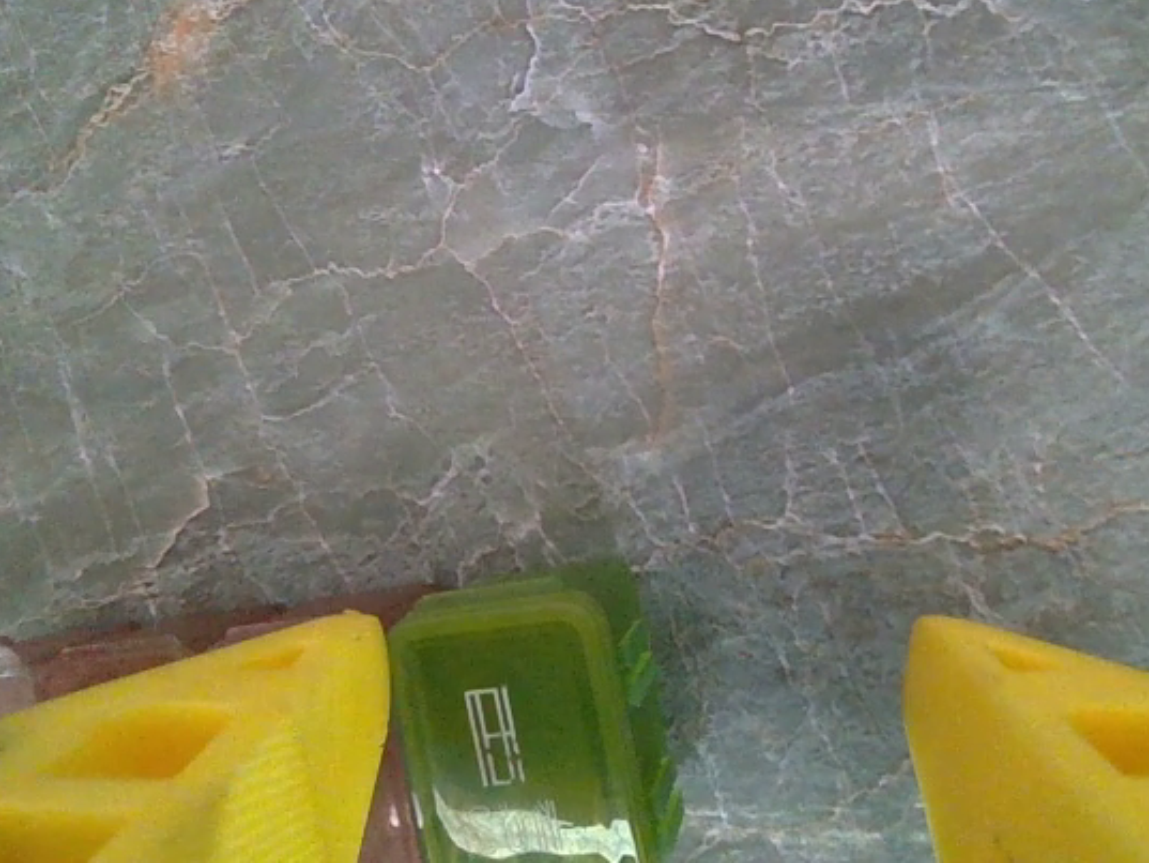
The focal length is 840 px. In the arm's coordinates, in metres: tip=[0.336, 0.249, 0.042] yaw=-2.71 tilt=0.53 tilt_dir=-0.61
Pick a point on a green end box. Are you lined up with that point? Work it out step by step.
Green end box: at (523, 679)
Where the gripper would land: (696, 593)
Gap right in the picture ≈ -0.015 m
Gap up in the picture ≈ -0.004 m
Picture right, in the arm's axes = (cos(yaw), sin(yaw)) = (cos(-2.71), sin(-2.71)) = (-0.908, -0.418)
Picture up, in the arm's axes = (-sin(yaw), cos(yaw)) = (0.418, -0.908)
Move = gap right × picture right + gap up × picture up = -0.015 × (-0.908, -0.418) + (-0.004) × (0.418, -0.908) = (0.012, 0.010) m
Target = tip + move = (0.336, 0.249) + (0.012, 0.010) = (0.348, 0.259) m
Length of the move = √(0.012² + 0.010²) = 0.016 m
Lined up (within 0.02 m)? 0.016 < 0.02, so yes
